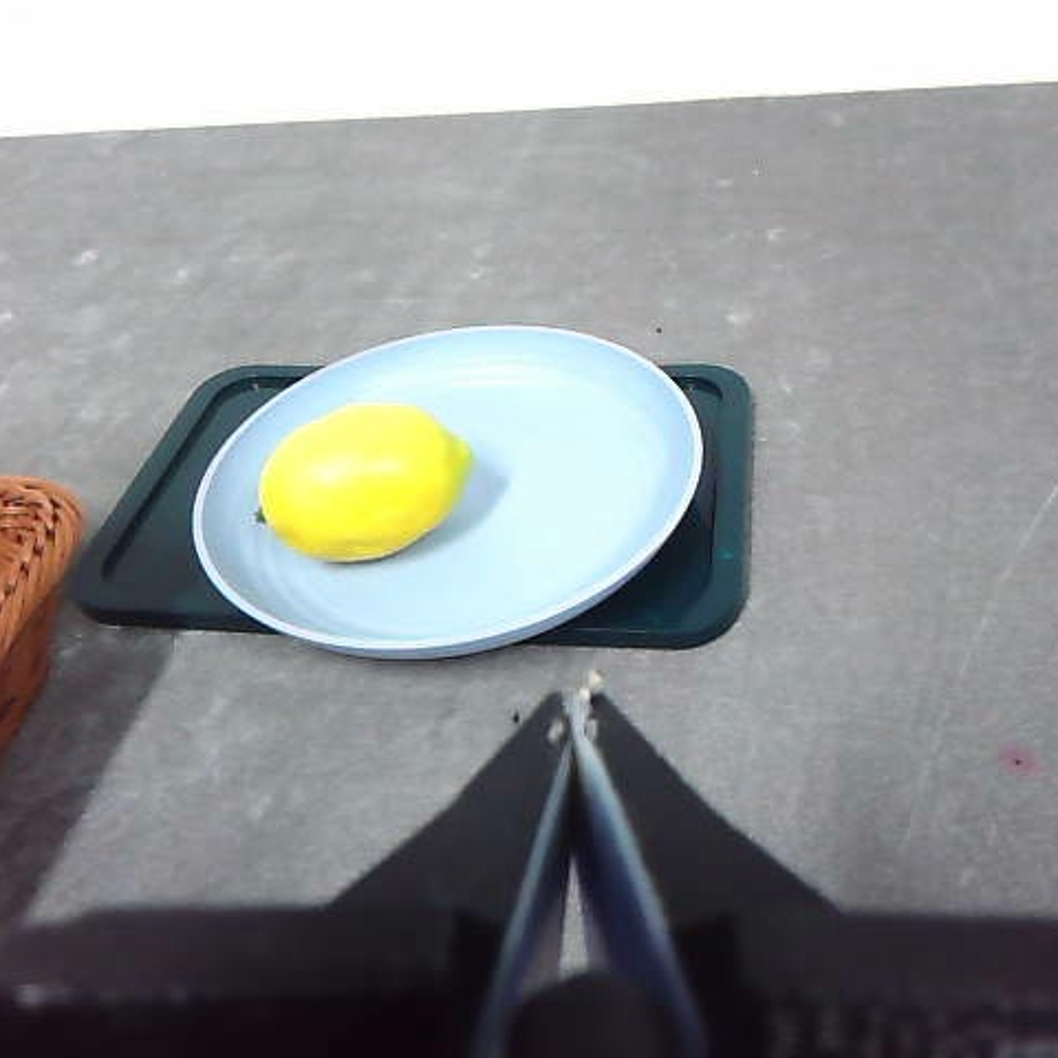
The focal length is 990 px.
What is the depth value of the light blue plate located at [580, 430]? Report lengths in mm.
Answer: 427 millimetres
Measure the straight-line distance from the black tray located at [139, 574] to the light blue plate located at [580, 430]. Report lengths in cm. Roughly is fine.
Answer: 19 centimetres
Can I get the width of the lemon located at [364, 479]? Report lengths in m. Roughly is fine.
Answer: 0.07 metres
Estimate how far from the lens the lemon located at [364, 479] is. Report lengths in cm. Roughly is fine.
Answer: 35 centimetres
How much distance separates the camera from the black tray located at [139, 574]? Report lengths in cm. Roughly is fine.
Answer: 41 centimetres
